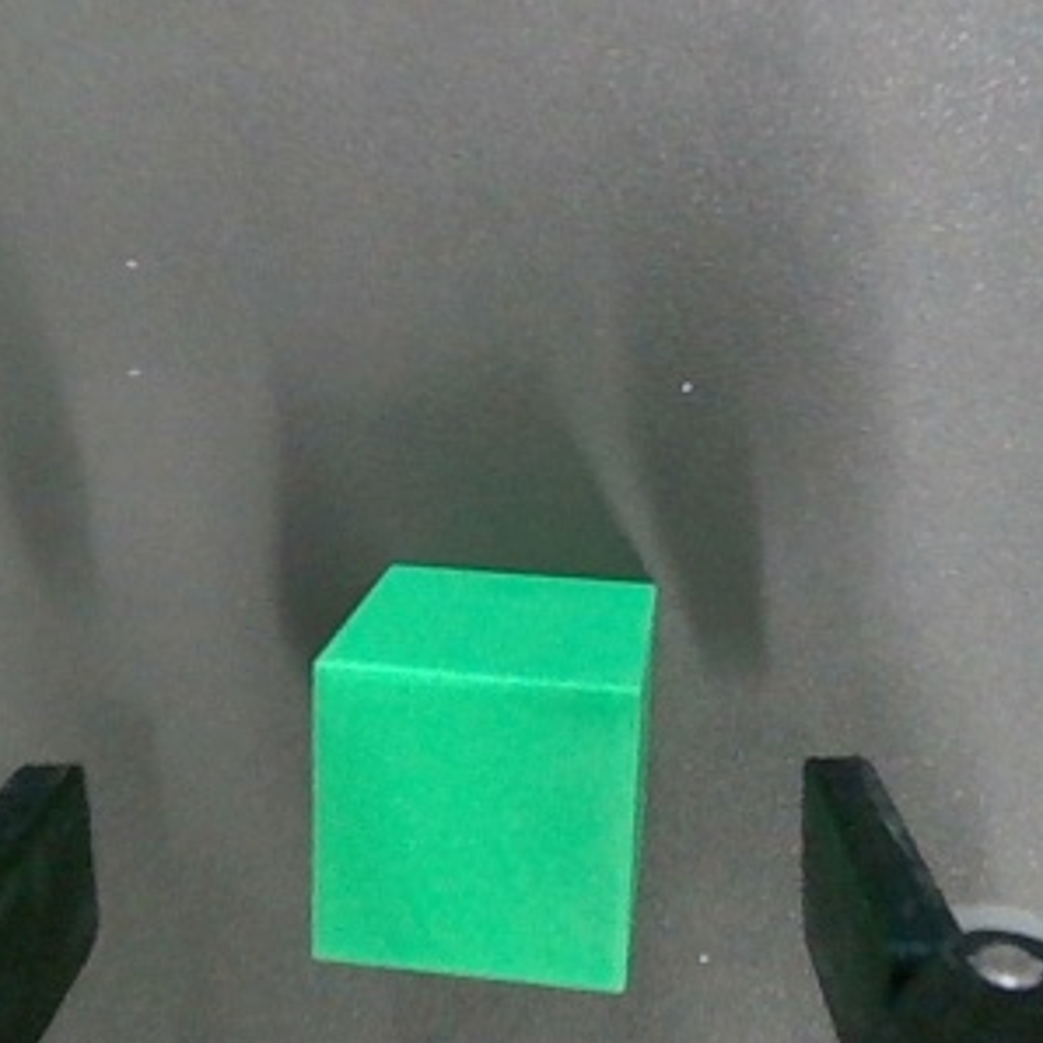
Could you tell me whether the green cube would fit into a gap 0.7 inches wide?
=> nope
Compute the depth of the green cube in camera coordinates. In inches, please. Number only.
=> 5.5
